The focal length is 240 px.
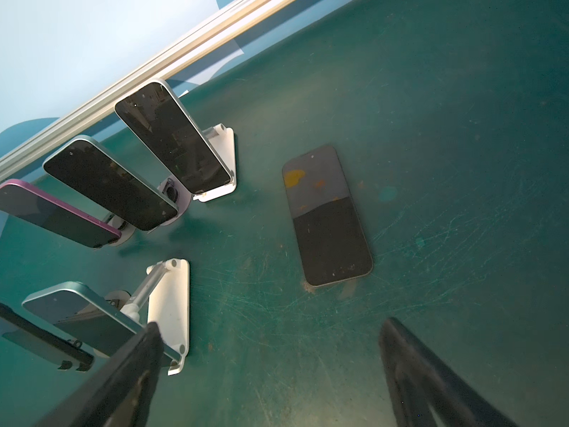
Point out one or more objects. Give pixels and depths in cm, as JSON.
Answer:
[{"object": "counter", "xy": [477, 148], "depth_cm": 24.5}, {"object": "phone", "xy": [327, 216], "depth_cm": 27.1}]

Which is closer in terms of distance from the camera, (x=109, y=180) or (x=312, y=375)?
(x=312, y=375)

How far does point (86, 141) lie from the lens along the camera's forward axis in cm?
23.1

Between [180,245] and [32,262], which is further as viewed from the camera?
[32,262]

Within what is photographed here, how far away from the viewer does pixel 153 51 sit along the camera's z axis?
0.403m

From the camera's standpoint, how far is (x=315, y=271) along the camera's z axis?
0.261 meters

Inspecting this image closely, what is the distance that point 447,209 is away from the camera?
238 mm

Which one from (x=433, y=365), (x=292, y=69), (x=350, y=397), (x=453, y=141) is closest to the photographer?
(x=433, y=365)

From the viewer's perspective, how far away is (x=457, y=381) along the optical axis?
7.0cm

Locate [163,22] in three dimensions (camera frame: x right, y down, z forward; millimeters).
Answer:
(-204, -300, 367)

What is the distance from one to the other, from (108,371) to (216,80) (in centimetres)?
47.1

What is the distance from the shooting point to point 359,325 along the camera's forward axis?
23.6cm

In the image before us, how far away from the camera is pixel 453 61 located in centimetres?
28.0

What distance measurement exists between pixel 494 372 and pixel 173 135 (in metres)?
0.352

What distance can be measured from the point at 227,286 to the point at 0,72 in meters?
0.560

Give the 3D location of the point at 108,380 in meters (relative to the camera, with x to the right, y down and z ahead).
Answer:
(-0.050, 0.044, 0.067)

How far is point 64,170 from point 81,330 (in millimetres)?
161

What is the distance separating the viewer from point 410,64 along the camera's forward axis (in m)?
0.298
